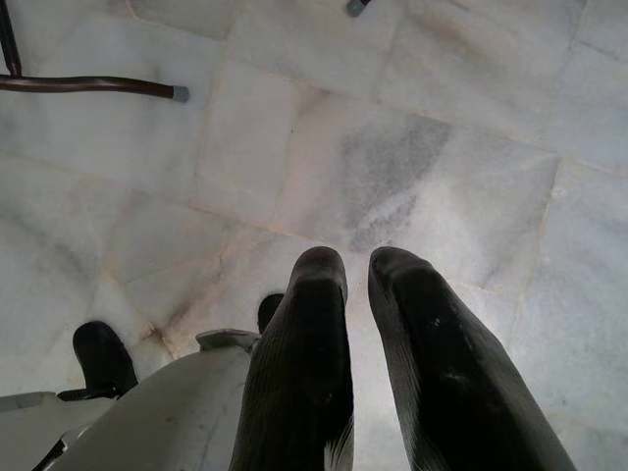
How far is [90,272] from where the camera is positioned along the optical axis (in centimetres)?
67.6

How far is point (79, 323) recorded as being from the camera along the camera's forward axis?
670 mm

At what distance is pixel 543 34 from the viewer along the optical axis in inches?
26.84

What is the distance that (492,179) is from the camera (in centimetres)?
66.5

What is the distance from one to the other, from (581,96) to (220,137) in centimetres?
62.1

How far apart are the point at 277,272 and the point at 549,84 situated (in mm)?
564

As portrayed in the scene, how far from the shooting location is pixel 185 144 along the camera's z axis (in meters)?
0.69

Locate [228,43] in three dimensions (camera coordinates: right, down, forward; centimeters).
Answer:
(-15.3, -33.5, 70.3)

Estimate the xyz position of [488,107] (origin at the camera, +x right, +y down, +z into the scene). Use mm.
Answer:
(298, -213, 675)

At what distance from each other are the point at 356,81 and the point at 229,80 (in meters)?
0.22

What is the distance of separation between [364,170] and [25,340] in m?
0.65

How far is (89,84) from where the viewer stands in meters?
0.60

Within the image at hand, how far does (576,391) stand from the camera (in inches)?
25.18

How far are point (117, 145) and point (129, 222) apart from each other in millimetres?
139

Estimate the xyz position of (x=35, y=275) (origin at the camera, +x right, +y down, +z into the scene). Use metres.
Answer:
(-0.480, 0.074, 0.681)

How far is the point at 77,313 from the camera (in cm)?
67.2

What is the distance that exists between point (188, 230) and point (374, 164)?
1.097ft

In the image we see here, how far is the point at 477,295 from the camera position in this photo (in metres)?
0.65
